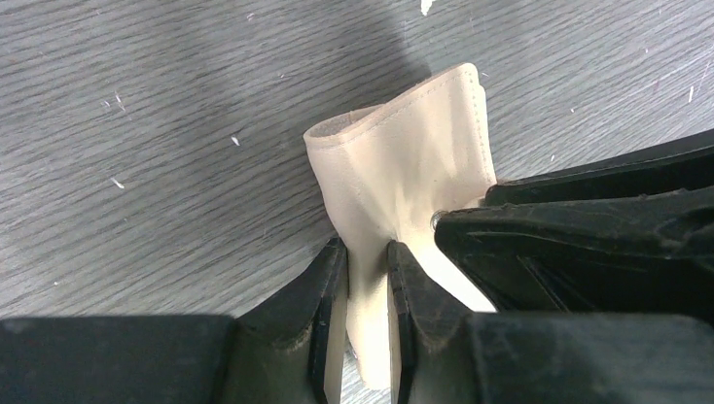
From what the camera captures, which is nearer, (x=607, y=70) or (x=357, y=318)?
(x=357, y=318)

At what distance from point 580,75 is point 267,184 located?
0.15 metres

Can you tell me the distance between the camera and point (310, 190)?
0.15 metres

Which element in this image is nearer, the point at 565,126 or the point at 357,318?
the point at 357,318

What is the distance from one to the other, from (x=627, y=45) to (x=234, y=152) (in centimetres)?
19.2

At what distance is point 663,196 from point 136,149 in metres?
0.13

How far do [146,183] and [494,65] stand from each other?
5.26 inches

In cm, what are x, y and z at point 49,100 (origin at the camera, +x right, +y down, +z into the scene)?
(-7.9, -2.6, 10.9)

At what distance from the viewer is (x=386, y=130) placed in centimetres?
12.6

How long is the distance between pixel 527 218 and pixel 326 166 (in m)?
0.06

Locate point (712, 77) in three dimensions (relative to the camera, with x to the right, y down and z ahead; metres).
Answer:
(0.208, -0.073, 0.236)

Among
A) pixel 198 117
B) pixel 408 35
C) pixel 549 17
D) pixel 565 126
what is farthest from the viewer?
pixel 565 126

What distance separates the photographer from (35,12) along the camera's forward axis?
10.3 cm

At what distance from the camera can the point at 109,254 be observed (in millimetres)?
125

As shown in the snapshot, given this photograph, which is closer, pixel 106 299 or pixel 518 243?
pixel 518 243

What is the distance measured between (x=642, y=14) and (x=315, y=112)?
0.17m

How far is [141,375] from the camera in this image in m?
0.03

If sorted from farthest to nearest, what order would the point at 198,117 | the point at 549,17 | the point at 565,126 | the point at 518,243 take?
1. the point at 565,126
2. the point at 549,17
3. the point at 198,117
4. the point at 518,243

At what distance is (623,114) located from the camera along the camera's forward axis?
20.9cm

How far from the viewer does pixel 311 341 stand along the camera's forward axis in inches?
2.54

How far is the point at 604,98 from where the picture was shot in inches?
7.86

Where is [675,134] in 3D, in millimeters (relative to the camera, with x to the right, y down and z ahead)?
(185, -39, 234)

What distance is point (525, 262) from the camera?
103 mm
